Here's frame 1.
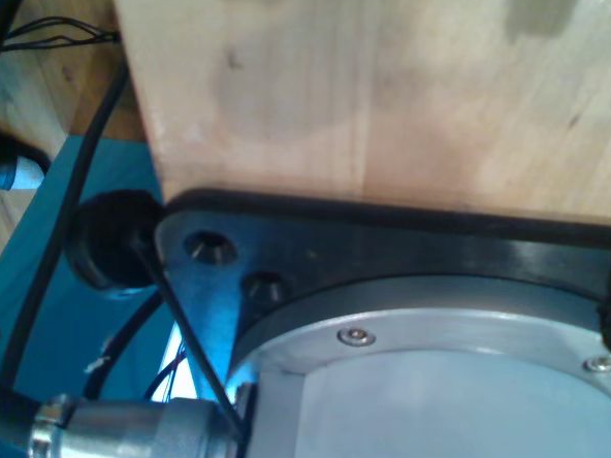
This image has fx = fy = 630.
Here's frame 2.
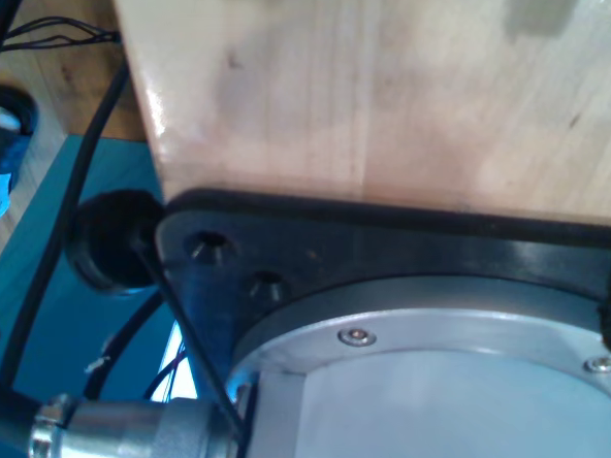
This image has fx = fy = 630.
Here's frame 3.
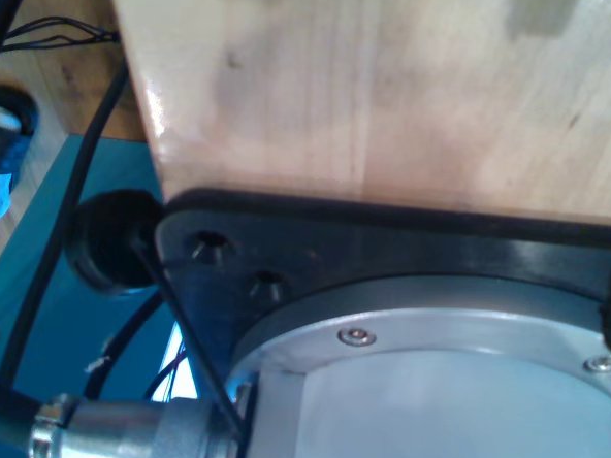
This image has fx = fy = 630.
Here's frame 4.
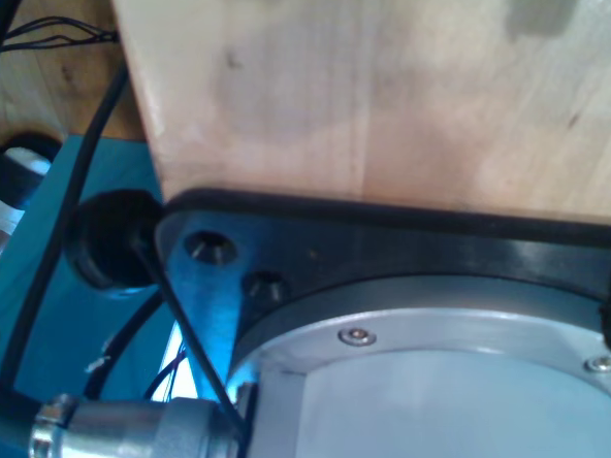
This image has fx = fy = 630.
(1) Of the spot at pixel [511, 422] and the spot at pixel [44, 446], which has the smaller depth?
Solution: spot at pixel [511, 422]
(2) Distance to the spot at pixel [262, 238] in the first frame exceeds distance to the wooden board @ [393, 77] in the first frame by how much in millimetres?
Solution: 28
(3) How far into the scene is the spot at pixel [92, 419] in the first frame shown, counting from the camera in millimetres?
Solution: 152
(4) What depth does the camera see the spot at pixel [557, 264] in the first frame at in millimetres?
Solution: 132
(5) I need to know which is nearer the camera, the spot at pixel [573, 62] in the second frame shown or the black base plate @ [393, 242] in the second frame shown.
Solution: spot at pixel [573, 62] in the second frame shown
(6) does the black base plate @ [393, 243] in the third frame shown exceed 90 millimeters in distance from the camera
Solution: Yes.
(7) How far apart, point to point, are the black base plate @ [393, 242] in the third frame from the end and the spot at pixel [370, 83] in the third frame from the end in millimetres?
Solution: 37
